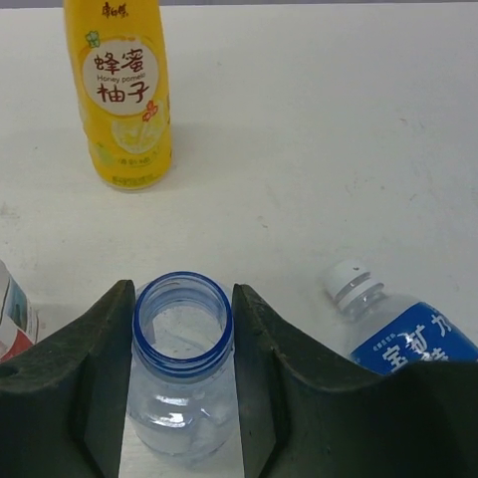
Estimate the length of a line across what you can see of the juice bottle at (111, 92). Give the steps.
True size ≈ 5.8 cm
Endpoints: (78, 97), (167, 86)
Apparent size = √((167 - 78)² + (97 - 86)²) = 90 px
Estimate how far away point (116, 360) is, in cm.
10.4
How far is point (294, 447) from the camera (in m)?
0.064
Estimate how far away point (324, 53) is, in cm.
43.2
